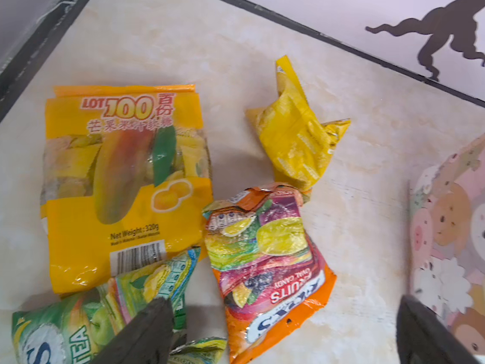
Would a line sliding down from the top of the photo reach the green packet at <60, 333> before the yellow packet at <126, 162>?
A. no B. yes
=> A
To tow the yellow packet at <126, 162> closer to the centre of the photo, which side of it should the rope be tied to, left or right?
A. left B. right
=> B
